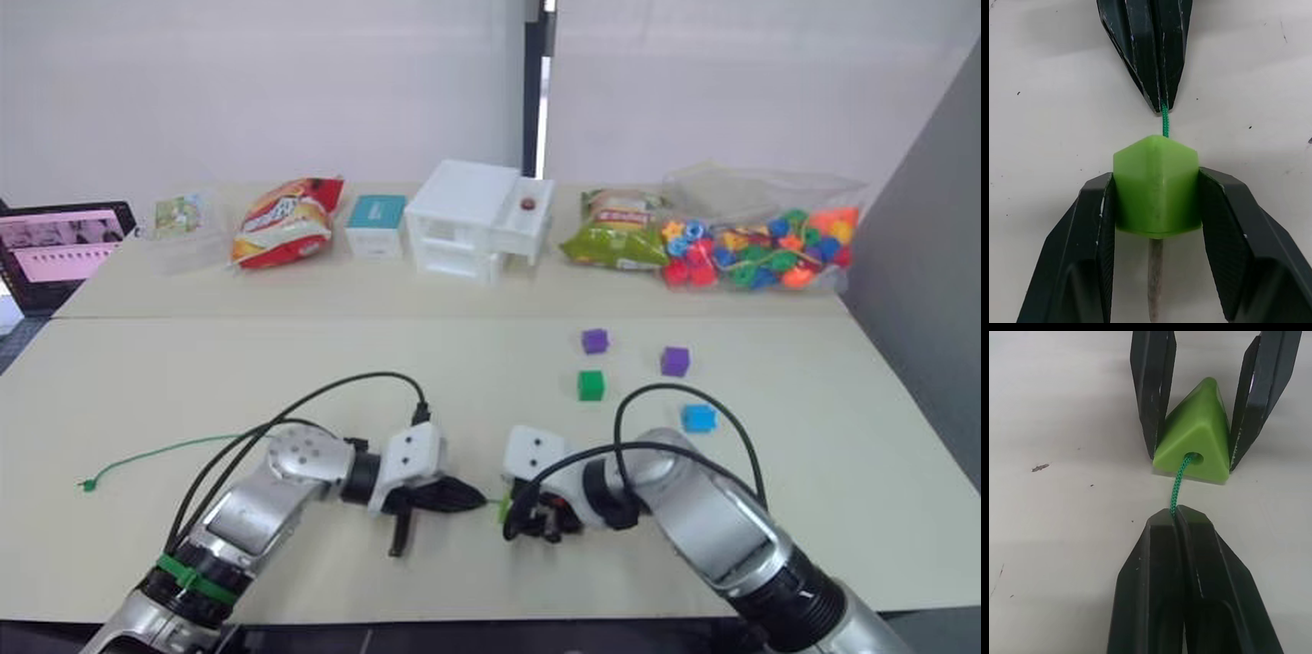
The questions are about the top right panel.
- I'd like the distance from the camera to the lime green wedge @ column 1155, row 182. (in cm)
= 7.8
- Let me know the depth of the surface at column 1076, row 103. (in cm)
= 10.5
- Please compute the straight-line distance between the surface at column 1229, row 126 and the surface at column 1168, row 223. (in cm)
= 5.0
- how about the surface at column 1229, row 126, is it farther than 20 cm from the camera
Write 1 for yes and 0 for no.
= 0
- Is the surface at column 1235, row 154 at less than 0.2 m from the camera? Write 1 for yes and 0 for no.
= 1
